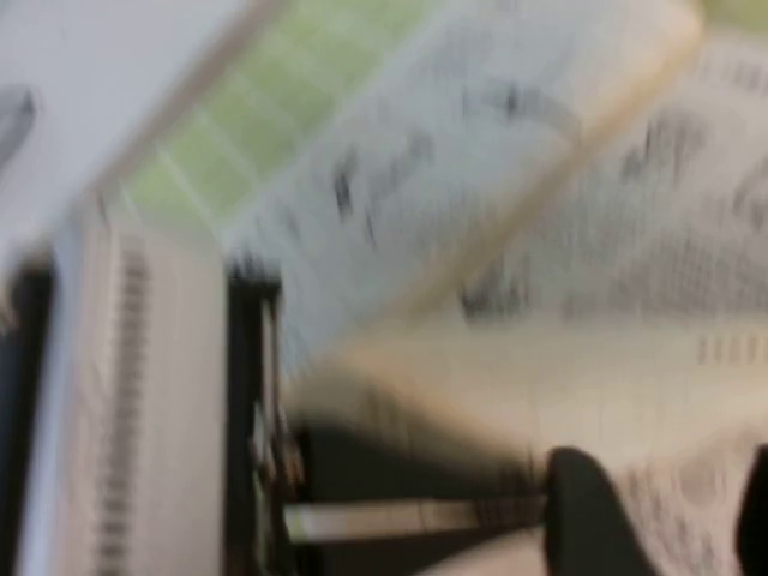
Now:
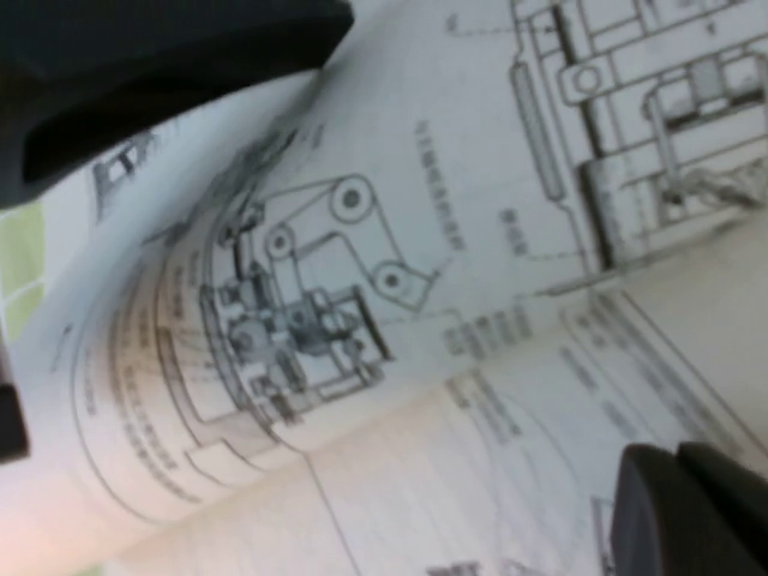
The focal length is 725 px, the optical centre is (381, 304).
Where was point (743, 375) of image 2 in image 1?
[624, 314]
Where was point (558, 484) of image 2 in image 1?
[542, 390]
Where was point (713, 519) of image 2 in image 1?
on the gripper
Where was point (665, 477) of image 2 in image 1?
on the gripper
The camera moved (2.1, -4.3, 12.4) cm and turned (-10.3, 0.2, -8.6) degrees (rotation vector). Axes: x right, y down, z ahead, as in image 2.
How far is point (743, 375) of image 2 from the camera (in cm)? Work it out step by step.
Same point in image 1: (624, 314)
Lens distortion: small
Corrected for the turn = (624, 314) rotated by (10.3, -0.2, 8.6) degrees = (629, 220)
Disparity in y = 220 − 375 = -155 px
Pixels from centre = 220 − 304 = -84 px
Depth = (focal length × move down − pixels from centre × move ahead) ÷ disparity = (725 × (-4.3) − (-84) × 12.4) ÷ (-155) = (-3117.5 − (-1041.6)) ÷ (-155) = -2075.9 ÷ (-155) = 13.4 cm
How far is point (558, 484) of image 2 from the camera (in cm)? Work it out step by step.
Same point in image 1: (542, 390)
Lens distortion: small
Corrected for the turn = (542, 390) rotated by (10.3, -0.2, 8.6) degrees = (533, 282)
Disparity in y = 282 − 484 = -202 px
Pixels from centre = 282 − 304 = -22 px
Depth = (focal length × move down − pixels from centre × move ahead) ÷ disparity = (725 × (-4.3) − (-22) × 12.4) ÷ (-202) = (-3117.5 − (-272.8)) ÷ (-202) = -2844.7 ÷ (-202) = 14.1 cm
